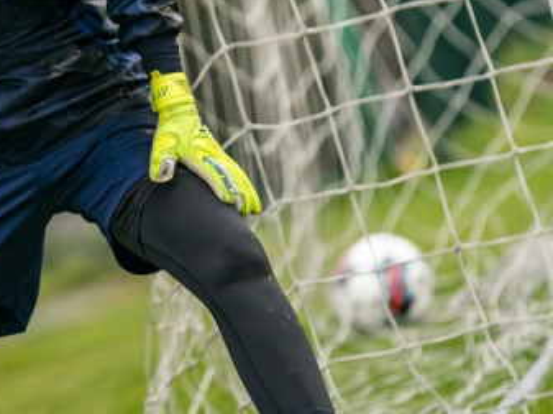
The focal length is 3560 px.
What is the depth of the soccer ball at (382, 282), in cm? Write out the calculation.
Opposite edges: (333, 282), (434, 282)
Real span ≈ 30.5 cm
Span in the image = 434 - 333 = 101 px
Distance from the camera = focal length * real span / span in the image = 3560 * 30.5 / 101 = 1075.0 cm
